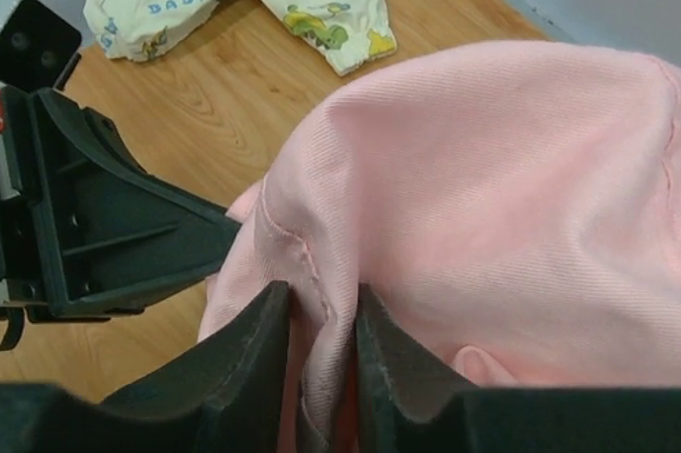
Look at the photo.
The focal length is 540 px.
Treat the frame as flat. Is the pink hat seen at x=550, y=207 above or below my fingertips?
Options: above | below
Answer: above
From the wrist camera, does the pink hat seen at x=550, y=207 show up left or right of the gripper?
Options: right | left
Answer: right
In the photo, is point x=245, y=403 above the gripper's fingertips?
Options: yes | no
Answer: no
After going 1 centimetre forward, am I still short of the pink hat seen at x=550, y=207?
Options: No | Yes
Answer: Yes
